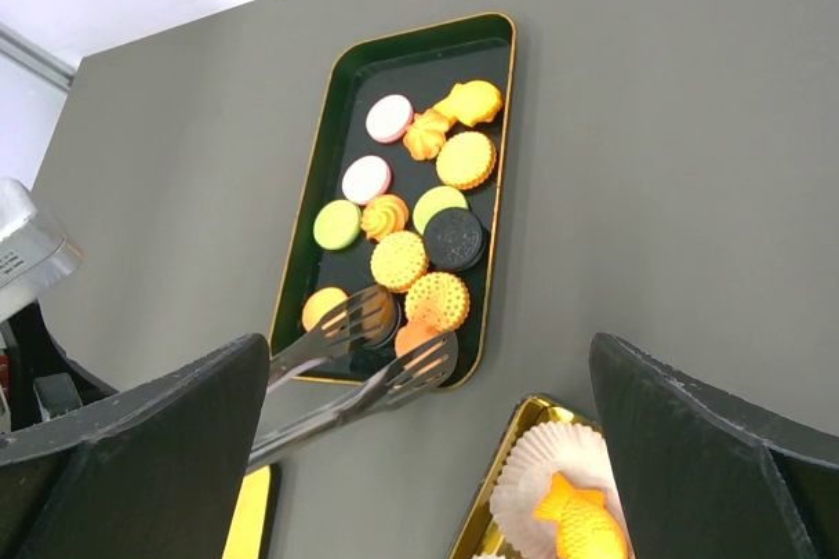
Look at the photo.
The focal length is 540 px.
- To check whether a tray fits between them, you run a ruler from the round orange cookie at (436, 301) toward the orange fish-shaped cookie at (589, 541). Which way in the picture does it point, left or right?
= right
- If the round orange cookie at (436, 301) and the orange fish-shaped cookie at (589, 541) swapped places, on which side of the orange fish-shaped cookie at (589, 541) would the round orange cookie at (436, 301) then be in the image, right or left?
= right
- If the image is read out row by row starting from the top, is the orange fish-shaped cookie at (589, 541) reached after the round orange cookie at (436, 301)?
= yes
